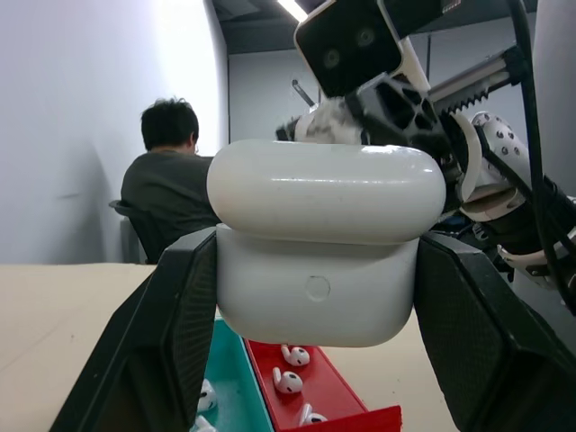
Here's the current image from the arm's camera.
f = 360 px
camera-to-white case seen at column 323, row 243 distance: 9 cm
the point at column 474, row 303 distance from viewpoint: 6 cm
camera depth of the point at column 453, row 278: 7 cm
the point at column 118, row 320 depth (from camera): 6 cm
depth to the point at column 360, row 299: 9 cm
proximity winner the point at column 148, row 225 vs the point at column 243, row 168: The point at column 243, row 168
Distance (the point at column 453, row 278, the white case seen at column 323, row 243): 3 cm
